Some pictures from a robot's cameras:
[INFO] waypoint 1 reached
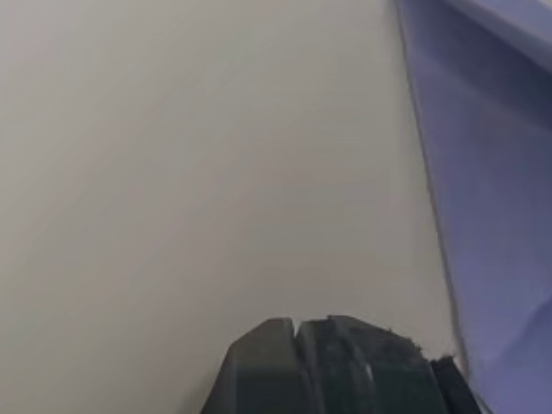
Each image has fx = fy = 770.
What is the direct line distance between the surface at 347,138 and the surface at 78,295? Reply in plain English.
Measured point to point, the surface at 347,138 and the surface at 78,295 are 4.6 cm apart.
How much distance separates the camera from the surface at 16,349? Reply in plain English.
In this image, the depth of the surface at 16,349 is roughly 9.6 cm.
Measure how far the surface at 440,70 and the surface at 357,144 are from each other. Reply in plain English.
The actual distance between the surface at 440,70 and the surface at 357,144 is close to 2.1 cm.
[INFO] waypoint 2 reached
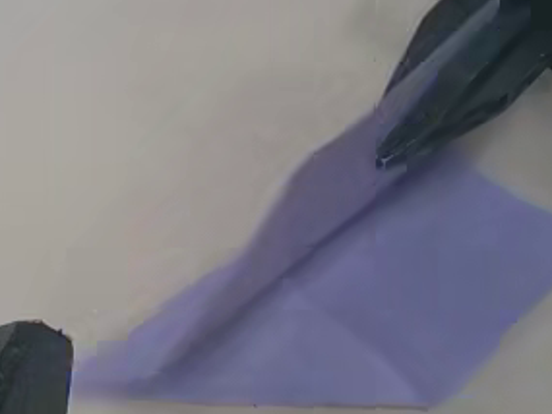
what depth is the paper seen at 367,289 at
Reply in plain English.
The depth at the paper seen at 367,289 is 21.9 cm.
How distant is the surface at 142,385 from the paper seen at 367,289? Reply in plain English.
The direct distance between the paper seen at 367,289 and the surface at 142,385 works out to 6.9 cm.
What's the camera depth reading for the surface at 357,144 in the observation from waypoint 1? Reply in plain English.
Relative to the camera, the surface at 357,144 in the observation from waypoint 1 sits at a depth of 11.7 cm.
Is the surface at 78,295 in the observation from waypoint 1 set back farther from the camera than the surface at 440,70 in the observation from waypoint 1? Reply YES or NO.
NO
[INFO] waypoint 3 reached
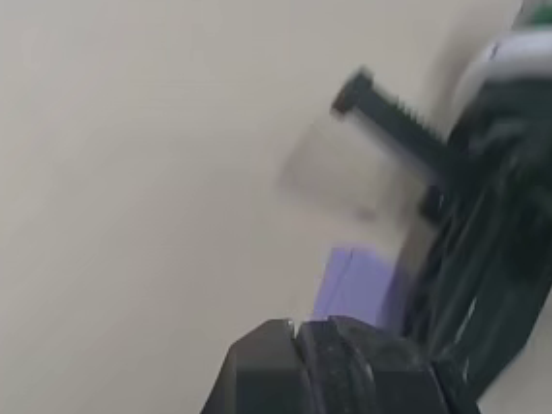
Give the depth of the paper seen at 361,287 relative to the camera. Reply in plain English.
Measured from the camera, the paper seen at 361,287 is 21.9 cm away.
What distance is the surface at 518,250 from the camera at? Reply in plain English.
Along the camera's viewing axis, the surface at 518,250 is 20.7 cm out.
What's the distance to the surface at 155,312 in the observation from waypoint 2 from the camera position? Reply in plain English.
The surface at 155,312 in the observation from waypoint 2 sits 22.1 cm from the camera.
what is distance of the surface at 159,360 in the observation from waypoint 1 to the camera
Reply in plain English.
The distance from the camera to the surface at 159,360 in the observation from waypoint 1 is 9.5 cm.
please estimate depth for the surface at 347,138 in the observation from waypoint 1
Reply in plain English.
The surface at 347,138 in the observation from waypoint 1 has a depth from the camera of 11.7 cm.
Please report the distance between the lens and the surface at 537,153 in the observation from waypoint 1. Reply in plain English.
By my estimate, the surface at 537,153 in the observation from waypoint 1 is 11.7 cm from the camera.
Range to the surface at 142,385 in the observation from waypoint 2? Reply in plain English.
By my estimate, the surface at 142,385 in the observation from waypoint 2 is 20.5 cm from the camera.
